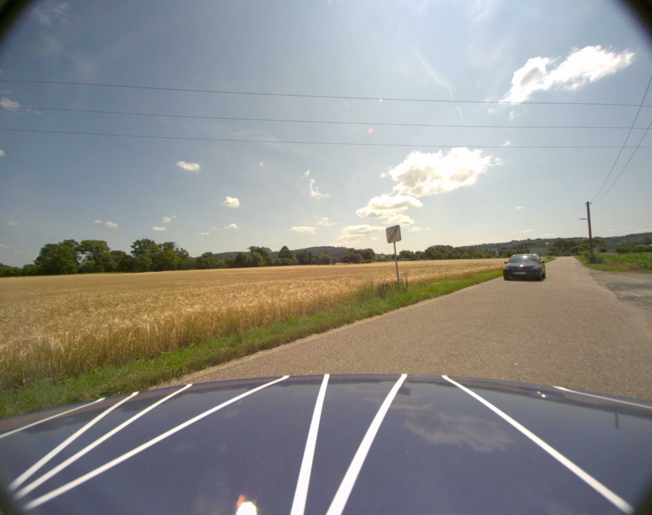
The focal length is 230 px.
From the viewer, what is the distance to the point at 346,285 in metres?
11.6

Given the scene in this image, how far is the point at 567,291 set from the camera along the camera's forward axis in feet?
32.8

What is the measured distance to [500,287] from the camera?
469 inches

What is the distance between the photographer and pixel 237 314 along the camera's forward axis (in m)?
5.55

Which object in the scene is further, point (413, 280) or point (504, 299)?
point (413, 280)

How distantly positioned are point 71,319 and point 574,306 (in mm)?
13785

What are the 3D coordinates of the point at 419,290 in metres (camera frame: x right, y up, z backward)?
(4.26, -1.42, -10.57)

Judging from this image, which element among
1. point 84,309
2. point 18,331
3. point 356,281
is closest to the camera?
point 18,331

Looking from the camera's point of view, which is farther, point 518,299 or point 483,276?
point 483,276

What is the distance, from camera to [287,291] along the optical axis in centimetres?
915

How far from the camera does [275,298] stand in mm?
7714

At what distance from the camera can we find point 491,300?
28.0 ft

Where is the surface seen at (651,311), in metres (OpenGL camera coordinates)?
(9.17, -1.47, -6.48)

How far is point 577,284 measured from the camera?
12.5 metres

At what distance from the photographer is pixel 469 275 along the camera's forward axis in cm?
1626

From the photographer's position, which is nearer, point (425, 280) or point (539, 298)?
point (539, 298)

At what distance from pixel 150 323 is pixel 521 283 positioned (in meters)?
17.0

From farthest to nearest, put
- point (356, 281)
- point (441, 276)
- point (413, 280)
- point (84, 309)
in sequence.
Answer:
point (441, 276) > point (356, 281) > point (413, 280) > point (84, 309)

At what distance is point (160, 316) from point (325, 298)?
4.53 m

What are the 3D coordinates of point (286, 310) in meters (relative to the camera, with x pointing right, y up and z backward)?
(-1.18, -1.44, -6.55)

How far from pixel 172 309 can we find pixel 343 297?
5212 millimetres

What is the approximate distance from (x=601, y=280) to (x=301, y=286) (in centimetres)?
1744

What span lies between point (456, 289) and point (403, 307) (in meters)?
4.82
